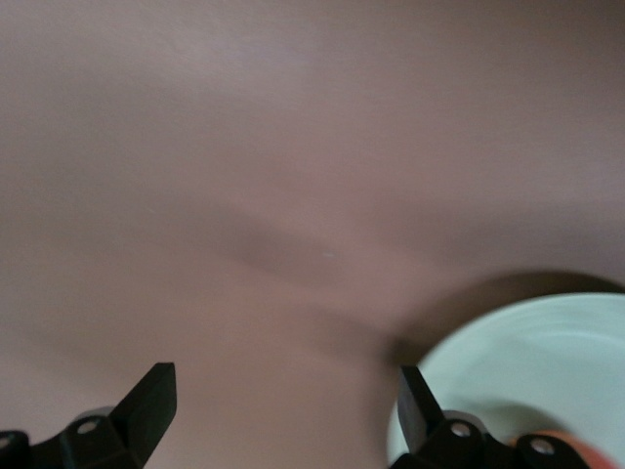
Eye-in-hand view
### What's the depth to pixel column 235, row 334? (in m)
0.293 m.

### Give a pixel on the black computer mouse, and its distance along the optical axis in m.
Black computer mouse not visible.

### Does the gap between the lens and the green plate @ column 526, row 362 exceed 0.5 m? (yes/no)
No.

